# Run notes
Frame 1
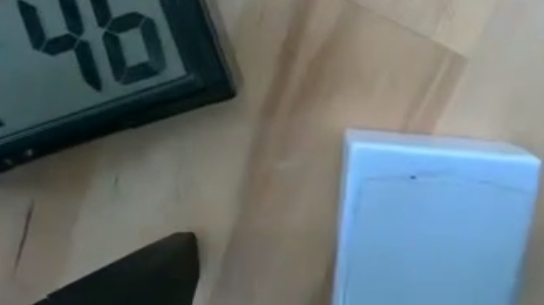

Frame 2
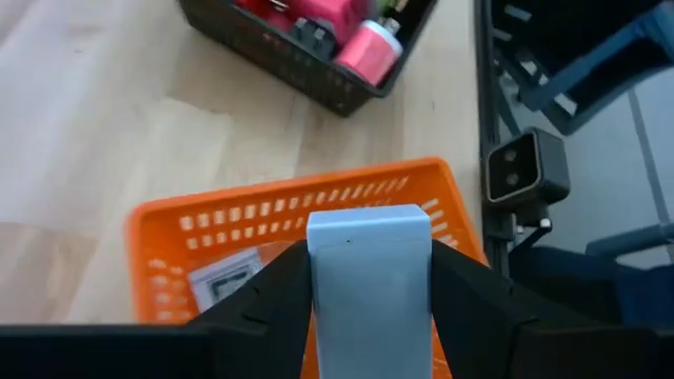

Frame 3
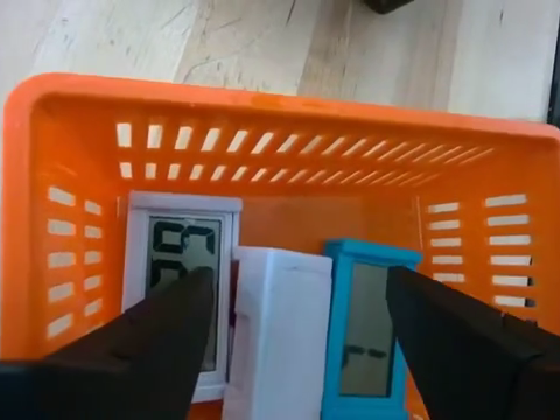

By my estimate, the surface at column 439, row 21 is 18.8 cm from the camera.
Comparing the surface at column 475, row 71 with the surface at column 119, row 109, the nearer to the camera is the surface at column 119, row 109.
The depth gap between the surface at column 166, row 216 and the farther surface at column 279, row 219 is 2.9 cm.
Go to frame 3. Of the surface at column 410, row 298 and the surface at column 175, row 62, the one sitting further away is the surface at column 175, row 62.
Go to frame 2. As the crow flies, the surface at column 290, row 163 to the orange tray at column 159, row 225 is 9.5 cm.
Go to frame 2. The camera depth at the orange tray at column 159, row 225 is 14.4 cm.
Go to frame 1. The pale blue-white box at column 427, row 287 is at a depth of 9.1 cm.
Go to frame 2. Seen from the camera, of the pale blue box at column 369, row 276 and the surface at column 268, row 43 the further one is the surface at column 268, row 43.
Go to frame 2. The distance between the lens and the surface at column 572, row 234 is 127.7 cm.
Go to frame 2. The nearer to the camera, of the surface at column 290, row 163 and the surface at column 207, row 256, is the surface at column 207, row 256.
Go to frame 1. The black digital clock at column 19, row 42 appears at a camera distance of 8.8 cm.
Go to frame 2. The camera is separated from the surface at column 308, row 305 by 8.8 cm.
